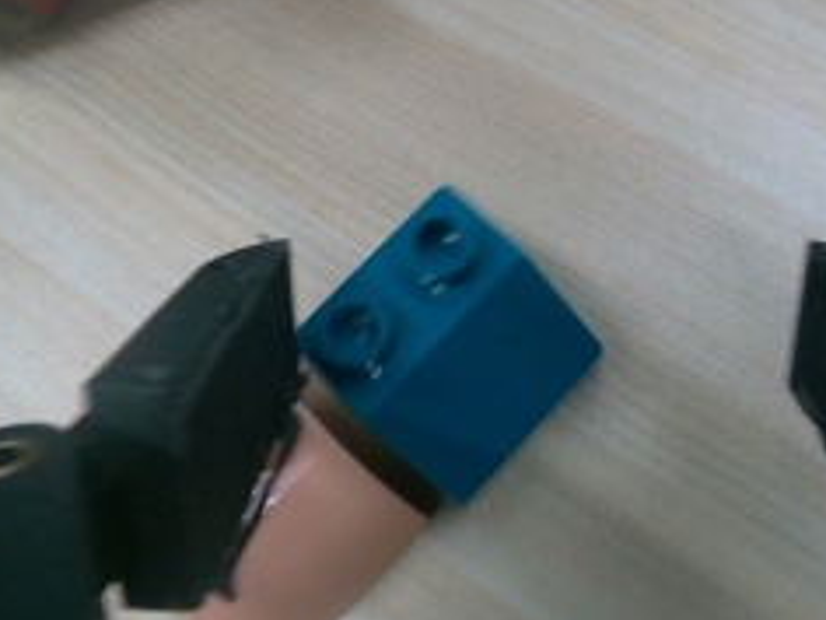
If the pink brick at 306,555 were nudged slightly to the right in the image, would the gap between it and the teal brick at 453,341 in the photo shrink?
yes

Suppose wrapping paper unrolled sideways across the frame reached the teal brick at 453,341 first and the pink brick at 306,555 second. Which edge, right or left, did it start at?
right

